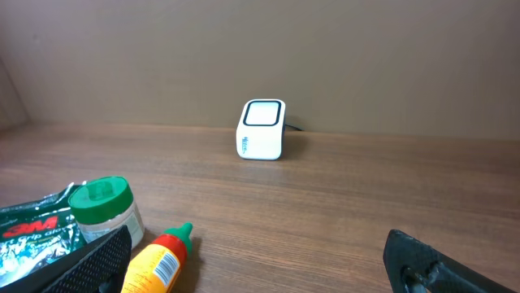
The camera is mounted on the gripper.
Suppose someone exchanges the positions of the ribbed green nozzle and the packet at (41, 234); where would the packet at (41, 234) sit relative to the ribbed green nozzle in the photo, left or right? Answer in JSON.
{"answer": "right"}
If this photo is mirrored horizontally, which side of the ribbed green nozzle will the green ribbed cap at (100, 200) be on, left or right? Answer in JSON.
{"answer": "right"}
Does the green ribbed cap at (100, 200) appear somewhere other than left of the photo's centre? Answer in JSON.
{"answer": "no"}
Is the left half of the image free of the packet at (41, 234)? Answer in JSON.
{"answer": "no"}
